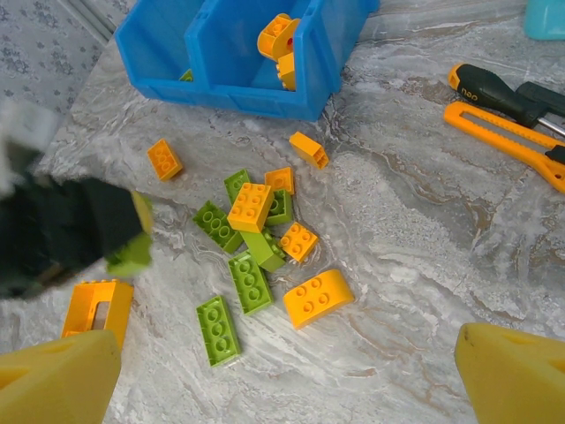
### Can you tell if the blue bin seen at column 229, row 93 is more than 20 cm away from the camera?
Yes.

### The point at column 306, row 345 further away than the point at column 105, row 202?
Yes.

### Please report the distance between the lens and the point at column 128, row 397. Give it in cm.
The depth is 36.7 cm.

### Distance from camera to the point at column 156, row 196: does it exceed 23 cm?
Yes.

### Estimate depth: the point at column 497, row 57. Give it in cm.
Looks like 36.2 cm.

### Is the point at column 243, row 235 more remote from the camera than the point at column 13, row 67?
No.

